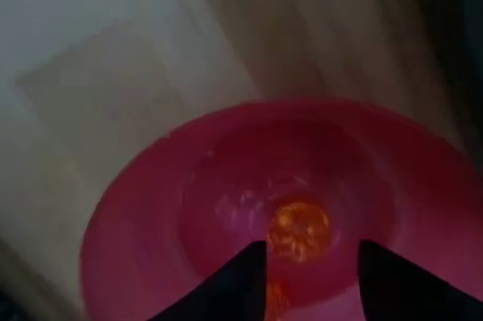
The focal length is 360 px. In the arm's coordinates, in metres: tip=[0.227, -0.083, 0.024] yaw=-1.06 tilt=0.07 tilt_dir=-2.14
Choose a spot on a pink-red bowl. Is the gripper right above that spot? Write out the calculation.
Pink-red bowl: pixel (145, 226)
Spot straight below the gripper: (299, 213)
Offset right in the picture ≈ -0.060 m
Offset up in the picture ≈ -0.005 m
Picture right, in the arm's axes = (cos(yaw), sin(yaw)) = (cos(-1.06), sin(-1.06)) = (0.489, -0.872)
Picture up, in the arm's axes = (-sin(yaw), cos(yaw)) = (0.872, 0.489)
Move = offset right × picture right + offset up × picture up = -0.060 × (0.489, -0.872) + (-0.005) × (0.872, 0.489) = (-0.034, 0.050) m
Goal = tip + move = (0.227, -0.083) + (-0.034, 0.050) = (0.193, -0.033) m
Length of the move = √((-0.034)² + 0.050²) = 0.060 m
Lined up (within 0.02 m)? 0.060 ≥ 0.02, so no
